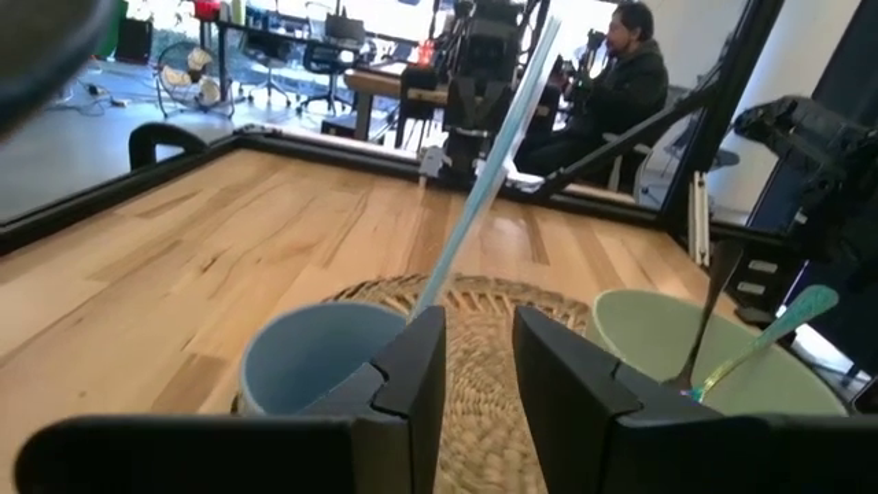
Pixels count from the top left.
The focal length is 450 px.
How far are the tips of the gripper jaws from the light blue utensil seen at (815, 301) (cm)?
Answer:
Close to 34.2 centimetres.
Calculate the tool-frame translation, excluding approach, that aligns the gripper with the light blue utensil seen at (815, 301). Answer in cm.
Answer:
Go 26.5 centimetres to the right and 9.0 centimetres down.
